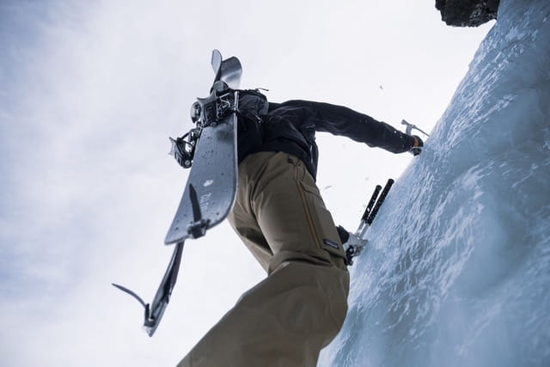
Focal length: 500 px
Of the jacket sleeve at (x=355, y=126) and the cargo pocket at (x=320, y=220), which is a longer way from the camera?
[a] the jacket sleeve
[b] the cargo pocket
a
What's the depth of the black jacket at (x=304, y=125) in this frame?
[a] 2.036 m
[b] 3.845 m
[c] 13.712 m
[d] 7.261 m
a
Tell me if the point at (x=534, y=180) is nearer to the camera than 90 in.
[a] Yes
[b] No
a
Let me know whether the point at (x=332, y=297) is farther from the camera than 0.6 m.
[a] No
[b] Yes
b
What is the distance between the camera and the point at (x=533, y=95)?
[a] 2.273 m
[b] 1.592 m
b
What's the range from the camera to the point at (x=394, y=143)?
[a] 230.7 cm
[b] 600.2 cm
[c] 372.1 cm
a
